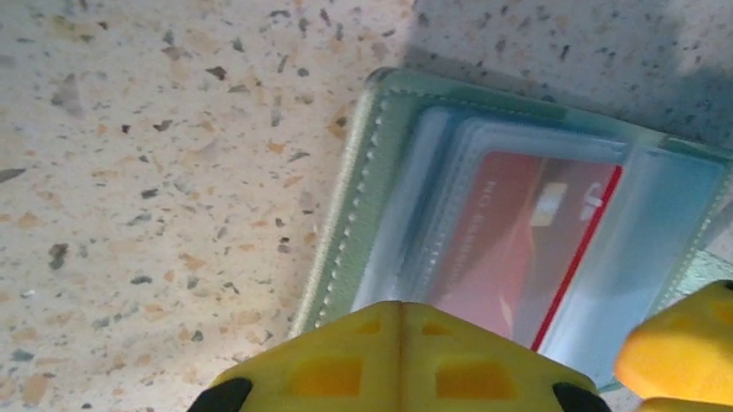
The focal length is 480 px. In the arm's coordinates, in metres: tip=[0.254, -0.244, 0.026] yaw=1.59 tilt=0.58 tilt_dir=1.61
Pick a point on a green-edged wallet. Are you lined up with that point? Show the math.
Green-edged wallet: at (370, 167)
Going straight down, the gripper lands at: (361, 283)
Gap right in the image ≈ -0.001 m
Gap up in the image ≈ 0.032 m
Image right, in the arm's axes = (cos(yaw), sin(yaw)) = (cos(1.59), sin(1.59)) = (-0.019, 1.000)
Image up, in the arm's axes = (-sin(yaw), cos(yaw)) = (-1.000, -0.019)
Move = gap right * image right + gap up * image up = -0.001 * (-0.019, 1.000) + 0.032 * (-1.000, -0.019) = (-0.032, -0.002) m
New position = tip + move = (0.254, -0.244) + (-0.032, -0.002) = (0.222, -0.246) m
Length of the move = sqrt((-0.032)^2 + (-0.002)^2) = 0.032 m
Lined up (within 0.02 m)? 0.032 >= 0.02, so no
